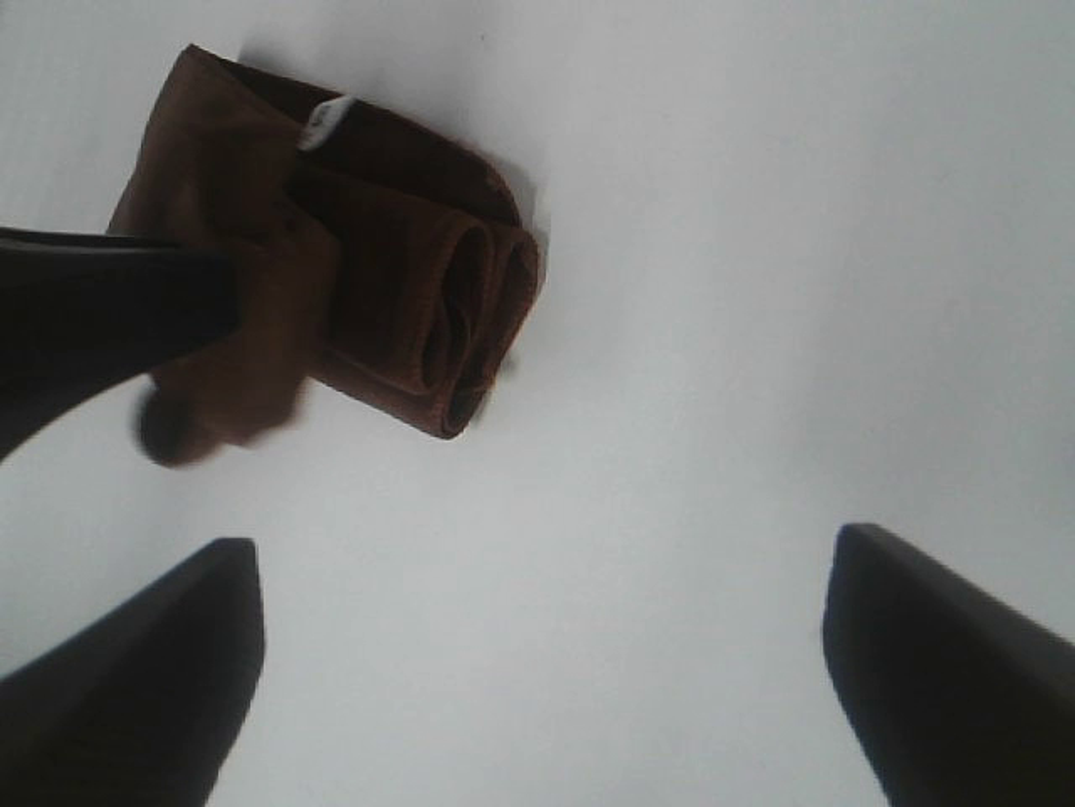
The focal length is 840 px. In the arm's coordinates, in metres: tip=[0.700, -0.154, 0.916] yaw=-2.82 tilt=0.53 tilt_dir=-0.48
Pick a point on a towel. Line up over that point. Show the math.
Towel: pixel (412, 271)
Where the gripper would land: (718, 471)
Error right in the picture ≈ -0.092 m
Error up in the picture ≈ 0.064 m
Picture right, in the arm's axes = (cos(yaw), sin(yaw)) = (cos(-2.82), sin(-2.82)) = (-0.949, -0.316)
Picture up, in the arm's axes = (-sin(yaw), cos(yaw)) = (0.316, -0.949)
Move = error right × picture right + error up × picture up = -0.092 × (-0.949, -0.316) + 0.064 × (0.316, -0.949) = (0.108, -0.032) m
New position = tip + move = (0.700, -0.154) + (0.108, -0.032) = (0.808, -0.186) m
Distance to move = √(0.108² + (-0.032)²) = 0.113 m
Already lined up (within 0.02 m)? 0.113 ≥ 0.02, so no
